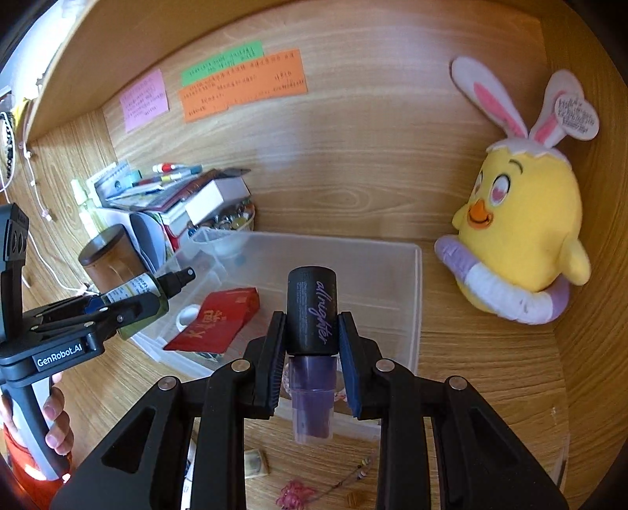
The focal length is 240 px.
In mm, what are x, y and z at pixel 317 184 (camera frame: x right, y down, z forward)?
(11, -106, 328)

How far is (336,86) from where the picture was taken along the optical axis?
9.18 inches

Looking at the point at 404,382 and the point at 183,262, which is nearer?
the point at 404,382

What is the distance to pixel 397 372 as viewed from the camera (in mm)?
72

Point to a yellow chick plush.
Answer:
[522, 235]

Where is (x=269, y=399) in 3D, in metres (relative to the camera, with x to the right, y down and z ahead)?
(-0.013, 0.045, 0.069)

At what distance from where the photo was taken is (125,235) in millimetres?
272

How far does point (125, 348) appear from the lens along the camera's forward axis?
0.242 m

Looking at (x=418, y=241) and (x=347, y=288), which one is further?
(x=418, y=241)

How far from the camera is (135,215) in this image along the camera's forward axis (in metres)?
0.267

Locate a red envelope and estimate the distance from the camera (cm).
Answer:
(220, 322), 19.8 cm

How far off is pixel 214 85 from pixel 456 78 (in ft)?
1.032

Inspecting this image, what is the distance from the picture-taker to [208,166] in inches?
14.05

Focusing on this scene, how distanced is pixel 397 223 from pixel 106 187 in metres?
0.526

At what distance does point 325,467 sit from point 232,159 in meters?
0.396

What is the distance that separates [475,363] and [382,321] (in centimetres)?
10.7

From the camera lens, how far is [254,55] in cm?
22.3

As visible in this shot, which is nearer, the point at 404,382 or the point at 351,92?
the point at 404,382

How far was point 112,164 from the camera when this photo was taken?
0.384m
